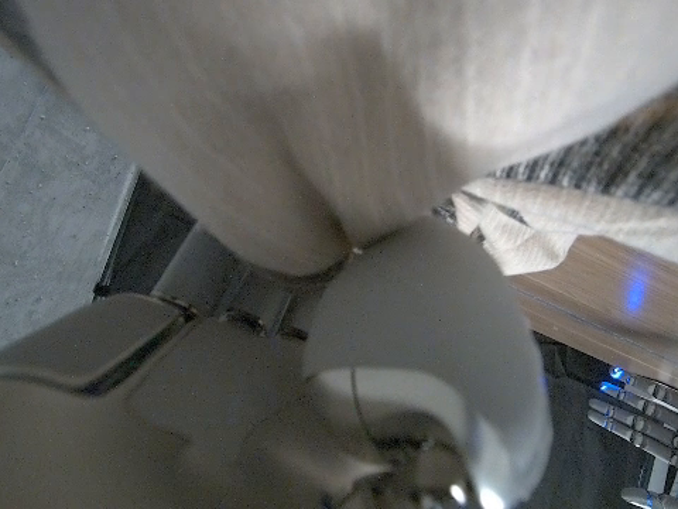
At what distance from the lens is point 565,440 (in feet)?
2.778

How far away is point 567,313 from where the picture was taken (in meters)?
0.480

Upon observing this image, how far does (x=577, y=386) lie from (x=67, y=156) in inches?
49.70

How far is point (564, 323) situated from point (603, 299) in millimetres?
228

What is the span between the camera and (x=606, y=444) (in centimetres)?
85.2

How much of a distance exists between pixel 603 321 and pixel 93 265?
980 millimetres

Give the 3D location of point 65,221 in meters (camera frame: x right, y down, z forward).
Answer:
(-0.495, -0.055, 0.589)

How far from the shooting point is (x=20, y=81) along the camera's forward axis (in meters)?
0.427

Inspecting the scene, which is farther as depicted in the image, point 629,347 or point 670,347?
point 629,347

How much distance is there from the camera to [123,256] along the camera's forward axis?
0.757 meters

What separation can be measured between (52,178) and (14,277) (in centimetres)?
16.2

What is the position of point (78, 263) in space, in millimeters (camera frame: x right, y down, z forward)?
(-538, 18, 669)

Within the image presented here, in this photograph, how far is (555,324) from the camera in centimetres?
59.5

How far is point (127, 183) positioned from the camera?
2.371 ft

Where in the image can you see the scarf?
(326, 115)

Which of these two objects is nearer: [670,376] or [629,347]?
[629,347]

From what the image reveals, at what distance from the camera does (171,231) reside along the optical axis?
2.489 feet

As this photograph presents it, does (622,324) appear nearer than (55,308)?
Yes
